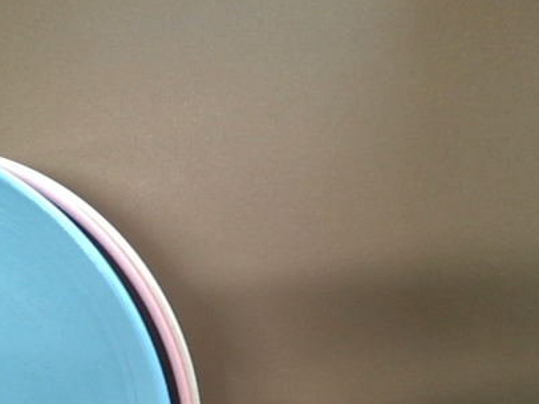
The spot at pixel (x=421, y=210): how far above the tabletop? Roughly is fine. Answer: about 0 mm
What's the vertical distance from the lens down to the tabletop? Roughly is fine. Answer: about 195 mm
